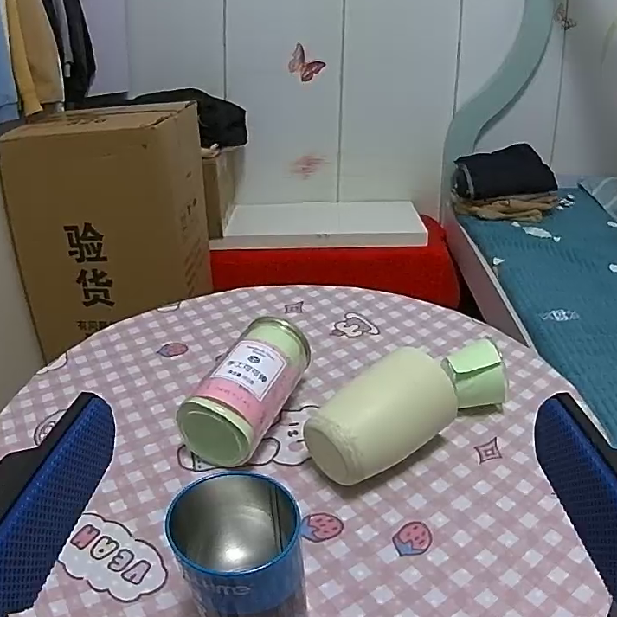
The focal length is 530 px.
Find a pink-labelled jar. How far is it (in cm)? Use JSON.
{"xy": [225, 418], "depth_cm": 38.8}
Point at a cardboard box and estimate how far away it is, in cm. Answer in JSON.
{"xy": [225, 188], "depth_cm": 173.7}
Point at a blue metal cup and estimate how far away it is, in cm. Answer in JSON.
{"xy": [234, 523], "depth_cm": 25.1}
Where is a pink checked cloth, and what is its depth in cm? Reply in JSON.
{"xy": [455, 590], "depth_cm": 29.9}
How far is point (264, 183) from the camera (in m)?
1.955
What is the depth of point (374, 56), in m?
1.769
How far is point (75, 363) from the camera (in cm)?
53.9
